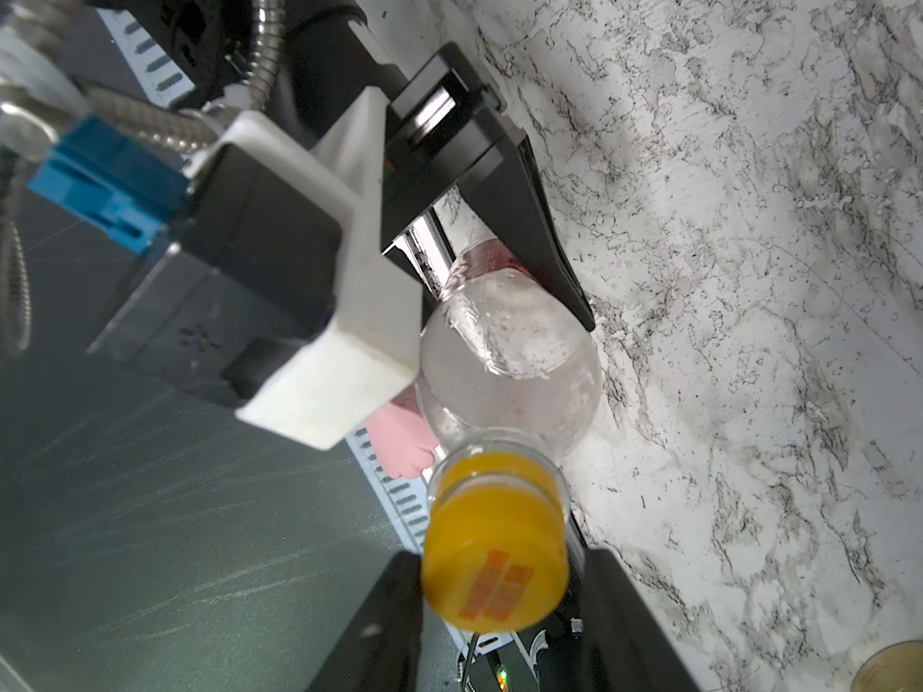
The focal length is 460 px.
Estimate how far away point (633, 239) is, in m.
0.31
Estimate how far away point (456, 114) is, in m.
0.13
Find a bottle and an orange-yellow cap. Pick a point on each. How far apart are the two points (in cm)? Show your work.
Bottle: pixel (509, 482), depth ≈ 8.6 cm
Orange-yellow cap: pixel (495, 536), depth ≈ 7.9 cm
Gap across the image ≈ 0.7 cm
Depth gap = 8.6 - 7.9 = 0.7 cm
Total distance = √(gap across the image² + depth gap²) = √(0.7² + 0.7²) = 1.0 cm
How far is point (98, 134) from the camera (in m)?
0.07
